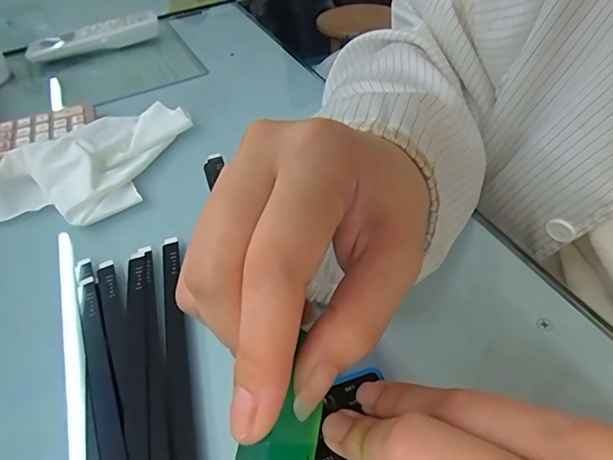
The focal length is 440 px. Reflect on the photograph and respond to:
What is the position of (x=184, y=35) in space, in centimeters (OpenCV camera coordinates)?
(-16.8, -26.7, 61.8)

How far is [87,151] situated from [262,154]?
268mm

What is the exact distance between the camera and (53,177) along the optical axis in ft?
1.12

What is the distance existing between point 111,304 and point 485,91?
0.919ft

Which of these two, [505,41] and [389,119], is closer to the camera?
[389,119]

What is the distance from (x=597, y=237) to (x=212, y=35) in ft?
1.84

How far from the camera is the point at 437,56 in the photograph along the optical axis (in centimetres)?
30.2

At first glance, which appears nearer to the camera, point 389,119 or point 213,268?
point 213,268

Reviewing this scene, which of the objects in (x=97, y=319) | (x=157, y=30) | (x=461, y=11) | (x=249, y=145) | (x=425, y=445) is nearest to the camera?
(x=425, y=445)

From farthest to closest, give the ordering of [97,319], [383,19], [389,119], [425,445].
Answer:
[383,19], [97,319], [389,119], [425,445]

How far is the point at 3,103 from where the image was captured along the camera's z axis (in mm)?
545

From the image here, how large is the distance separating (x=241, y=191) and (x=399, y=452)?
0.273 feet

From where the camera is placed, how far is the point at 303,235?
0.398 ft

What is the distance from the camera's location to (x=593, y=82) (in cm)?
23.5

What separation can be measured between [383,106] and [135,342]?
17.4cm

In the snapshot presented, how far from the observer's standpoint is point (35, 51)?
0.55m

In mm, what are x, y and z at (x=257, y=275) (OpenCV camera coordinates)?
(-13, 12, 117)

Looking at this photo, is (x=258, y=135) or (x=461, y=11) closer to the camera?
(x=258, y=135)

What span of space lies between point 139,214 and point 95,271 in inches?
2.29

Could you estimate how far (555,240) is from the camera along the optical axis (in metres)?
0.28

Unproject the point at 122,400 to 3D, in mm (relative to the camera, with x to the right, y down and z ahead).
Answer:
(-88, 81, 210)

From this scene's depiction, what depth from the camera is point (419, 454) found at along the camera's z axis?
0.359ft

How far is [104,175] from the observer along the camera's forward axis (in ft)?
1.14
